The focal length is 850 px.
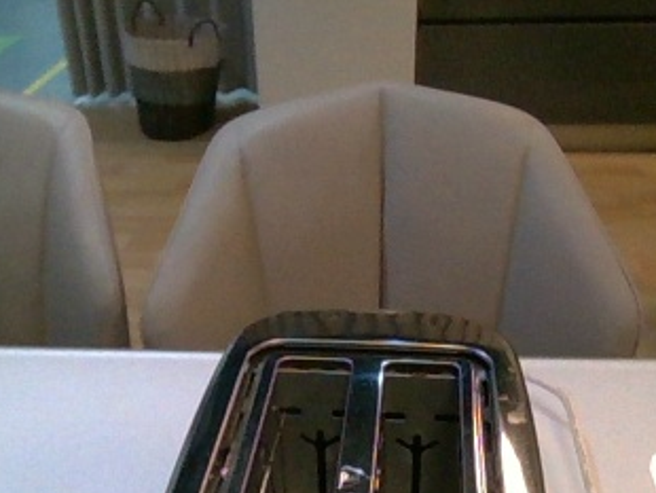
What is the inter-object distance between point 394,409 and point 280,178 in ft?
1.671

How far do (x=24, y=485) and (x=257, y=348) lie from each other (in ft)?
0.965

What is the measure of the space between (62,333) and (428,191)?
1.400ft

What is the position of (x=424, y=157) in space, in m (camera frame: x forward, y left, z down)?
(0.925, -0.103, -0.093)

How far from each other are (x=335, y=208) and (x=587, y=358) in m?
0.314

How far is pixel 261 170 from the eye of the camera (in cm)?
89.9

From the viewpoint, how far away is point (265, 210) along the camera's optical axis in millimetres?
902

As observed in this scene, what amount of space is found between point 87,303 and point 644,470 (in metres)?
0.565

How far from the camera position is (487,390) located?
1.306 feet

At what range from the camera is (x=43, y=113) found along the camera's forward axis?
3.124ft

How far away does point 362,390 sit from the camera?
408 mm

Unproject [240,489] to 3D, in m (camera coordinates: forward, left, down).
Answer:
(0.338, 0.036, 0.100)

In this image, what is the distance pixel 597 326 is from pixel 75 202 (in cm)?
55.4

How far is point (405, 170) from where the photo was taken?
3.056ft

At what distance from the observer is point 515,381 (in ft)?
1.325

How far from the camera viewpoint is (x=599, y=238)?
0.858 metres

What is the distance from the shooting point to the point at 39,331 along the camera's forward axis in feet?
3.108

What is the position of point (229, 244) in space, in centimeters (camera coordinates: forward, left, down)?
(87.1, 10.1, -0.1)
